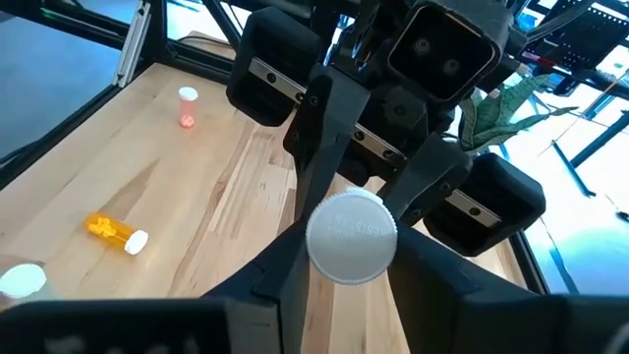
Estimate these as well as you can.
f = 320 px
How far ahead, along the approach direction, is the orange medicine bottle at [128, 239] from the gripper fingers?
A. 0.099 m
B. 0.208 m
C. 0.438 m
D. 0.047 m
B.
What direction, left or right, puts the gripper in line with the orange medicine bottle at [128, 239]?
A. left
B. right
A.
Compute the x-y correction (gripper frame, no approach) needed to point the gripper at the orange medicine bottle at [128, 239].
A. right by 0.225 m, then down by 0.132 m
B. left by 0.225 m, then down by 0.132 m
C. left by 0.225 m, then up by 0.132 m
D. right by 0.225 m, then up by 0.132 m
B.
